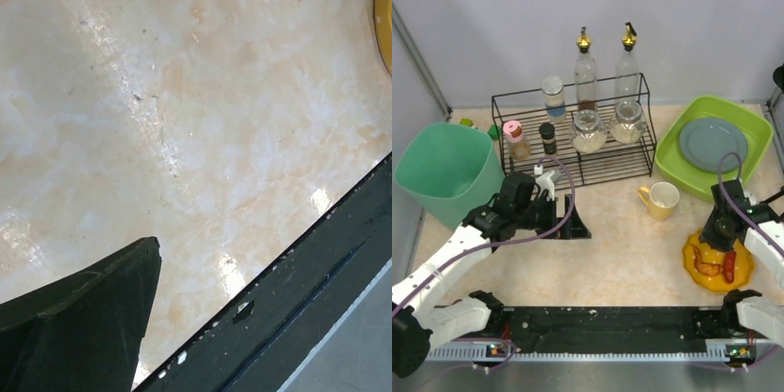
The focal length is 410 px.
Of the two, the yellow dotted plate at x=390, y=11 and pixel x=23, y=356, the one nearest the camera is pixel x=23, y=356.
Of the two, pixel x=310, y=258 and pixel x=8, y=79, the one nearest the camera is pixel x=8, y=79.
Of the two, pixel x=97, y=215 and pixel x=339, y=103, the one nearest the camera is pixel x=97, y=215.
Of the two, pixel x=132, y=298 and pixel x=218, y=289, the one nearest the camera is pixel x=132, y=298.
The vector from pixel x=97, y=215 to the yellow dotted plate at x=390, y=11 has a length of 31.9 cm.
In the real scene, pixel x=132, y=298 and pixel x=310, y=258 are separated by 28.1 cm, point to point.
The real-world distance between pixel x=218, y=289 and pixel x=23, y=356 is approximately 26.0 cm.
